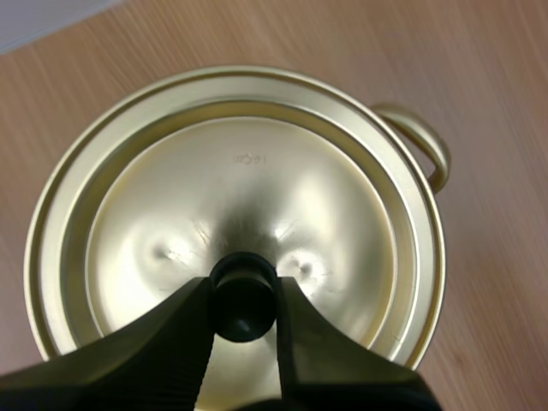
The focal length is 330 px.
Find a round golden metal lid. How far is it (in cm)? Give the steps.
Position in the image: (219, 162)
Edge pixels: (37, 209), (438, 219)
Apparent span = sqrt((438 - 37)**2 + (219 - 209)**2) = 401 px
True span ~ 15.7 cm
Distance = focal length * true span / apparent span = 330 * 15.7 / 401 = 12.9 cm
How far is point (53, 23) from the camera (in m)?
0.203
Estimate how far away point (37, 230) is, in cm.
12.5
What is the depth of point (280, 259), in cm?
13.9
